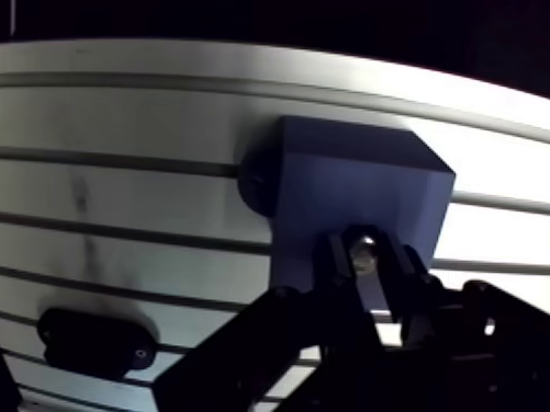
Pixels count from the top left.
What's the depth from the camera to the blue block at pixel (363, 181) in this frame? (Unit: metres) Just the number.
0.169

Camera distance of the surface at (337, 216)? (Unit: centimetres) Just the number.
17.5

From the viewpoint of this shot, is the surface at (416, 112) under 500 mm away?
yep

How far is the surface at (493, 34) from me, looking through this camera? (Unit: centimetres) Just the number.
20.6

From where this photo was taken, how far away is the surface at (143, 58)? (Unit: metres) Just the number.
0.216

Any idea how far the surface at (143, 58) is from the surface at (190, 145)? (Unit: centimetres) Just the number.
5.7

